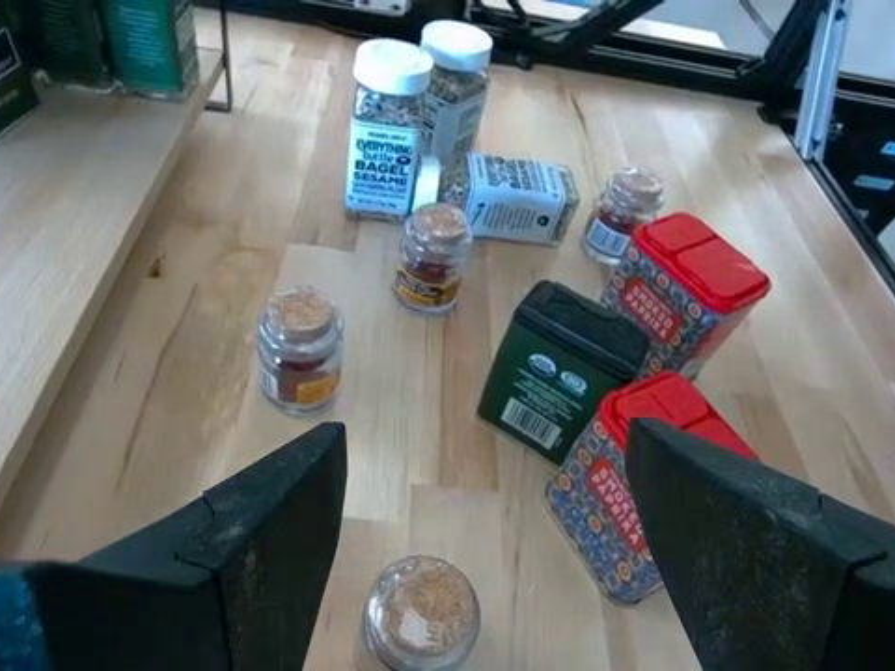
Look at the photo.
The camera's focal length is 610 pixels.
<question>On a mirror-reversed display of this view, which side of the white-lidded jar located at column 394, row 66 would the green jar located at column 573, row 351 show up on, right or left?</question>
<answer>left</answer>
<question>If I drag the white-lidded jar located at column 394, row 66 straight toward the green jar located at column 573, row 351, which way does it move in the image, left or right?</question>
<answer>right</answer>
